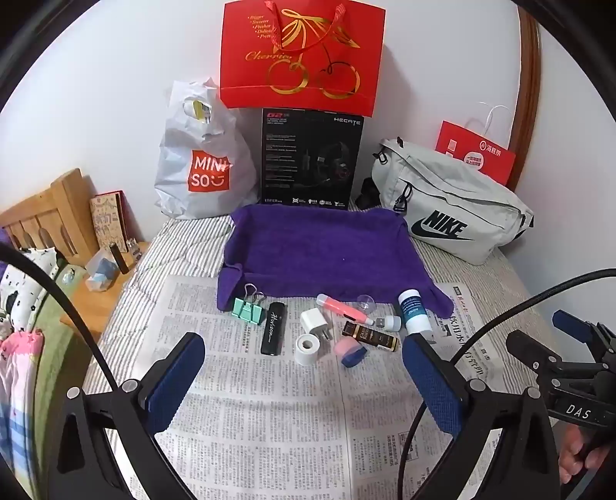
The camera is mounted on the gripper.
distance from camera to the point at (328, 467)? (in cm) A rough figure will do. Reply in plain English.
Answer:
I'd estimate 18 centimeters.
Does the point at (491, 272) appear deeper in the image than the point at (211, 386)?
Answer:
Yes.
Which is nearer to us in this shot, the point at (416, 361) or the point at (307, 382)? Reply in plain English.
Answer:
The point at (416, 361) is closest.
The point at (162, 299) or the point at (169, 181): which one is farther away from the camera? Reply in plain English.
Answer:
the point at (169, 181)
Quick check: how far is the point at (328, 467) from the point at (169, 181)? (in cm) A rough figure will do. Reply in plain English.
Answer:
Estimated: 55 centimeters.
